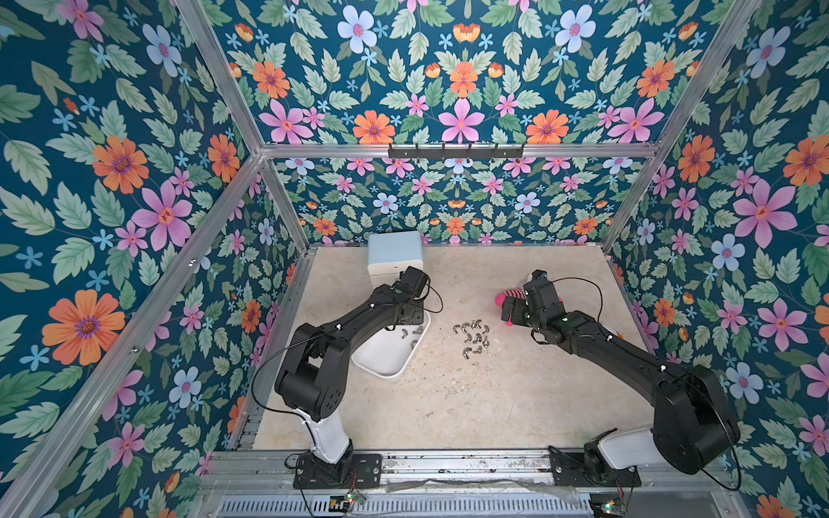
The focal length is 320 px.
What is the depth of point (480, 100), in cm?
85.4
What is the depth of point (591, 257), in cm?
120.3
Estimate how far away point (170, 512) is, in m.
0.664
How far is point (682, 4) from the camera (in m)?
0.702
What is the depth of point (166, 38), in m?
0.658
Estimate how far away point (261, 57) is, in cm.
77.3
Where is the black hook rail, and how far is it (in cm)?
(497, 152), 93.4 cm
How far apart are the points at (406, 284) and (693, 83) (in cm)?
89.0
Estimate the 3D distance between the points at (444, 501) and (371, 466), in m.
0.186
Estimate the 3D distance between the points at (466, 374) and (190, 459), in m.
0.687
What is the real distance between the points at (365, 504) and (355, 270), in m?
0.709
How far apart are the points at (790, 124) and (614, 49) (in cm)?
39.1
